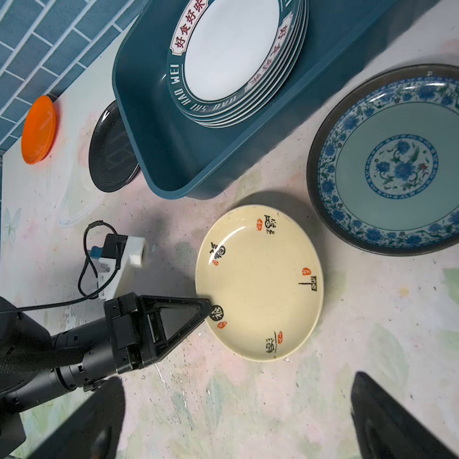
the dark teal plastic bin at (192, 158) is the destination; in depth from the camera, the patterned teal plate at (414, 168) goes farther
As viewed by the camera, the gripper fingers sit, relative to the dark teal plastic bin at (192, 158), on the right.
To place the dark teal plastic bin at (192, 158) at the patterned teal plate at (414, 168), the robot would have to move it horizontally to the right in the image.
